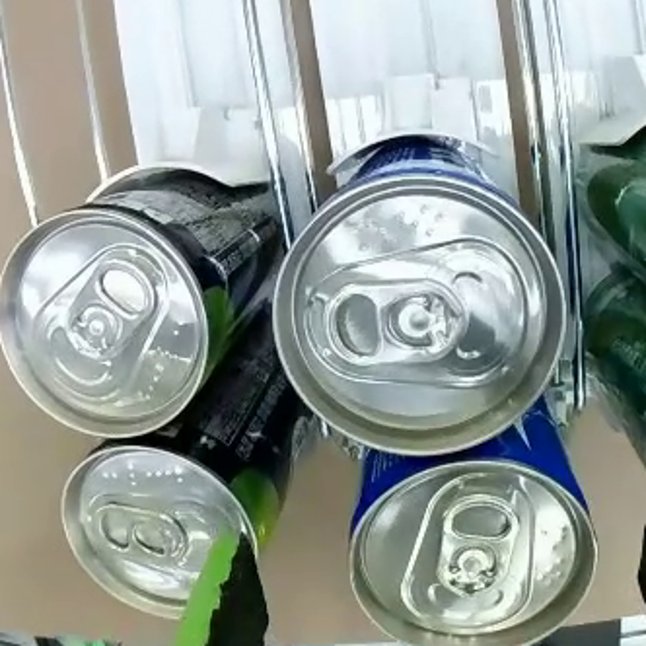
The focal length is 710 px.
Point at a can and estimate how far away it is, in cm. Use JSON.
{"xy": [421, 296], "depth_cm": 12.3}
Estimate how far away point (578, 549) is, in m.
0.138
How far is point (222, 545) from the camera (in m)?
0.134
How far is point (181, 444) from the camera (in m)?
0.158
